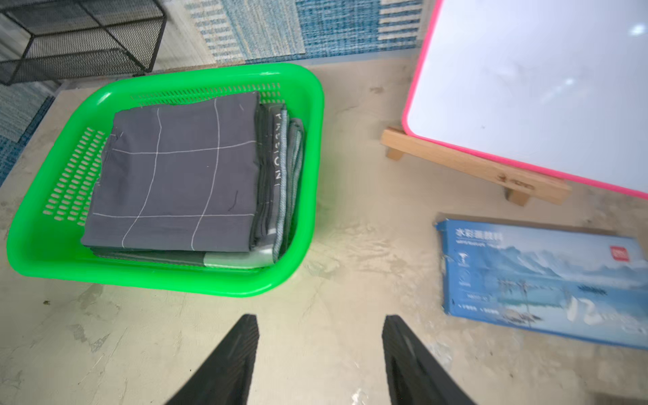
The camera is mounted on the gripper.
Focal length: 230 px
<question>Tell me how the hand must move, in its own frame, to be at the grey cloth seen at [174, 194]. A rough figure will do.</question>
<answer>20 cm to the left, 4 cm down, 21 cm forward</answer>
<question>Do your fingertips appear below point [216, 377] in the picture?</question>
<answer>No</answer>
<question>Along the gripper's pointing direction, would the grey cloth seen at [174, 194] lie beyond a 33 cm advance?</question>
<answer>No</answer>
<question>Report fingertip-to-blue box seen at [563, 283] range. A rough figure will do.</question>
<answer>Around 29 cm</answer>
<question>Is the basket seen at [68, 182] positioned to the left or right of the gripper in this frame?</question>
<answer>Left</answer>
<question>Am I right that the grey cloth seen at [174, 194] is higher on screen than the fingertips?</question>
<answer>Yes</answer>
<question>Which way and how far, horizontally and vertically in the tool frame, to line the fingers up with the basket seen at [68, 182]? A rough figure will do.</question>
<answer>36 cm to the left, 3 cm down</answer>
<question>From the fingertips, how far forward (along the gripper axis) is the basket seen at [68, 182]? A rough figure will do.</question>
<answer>Around 23 cm</answer>
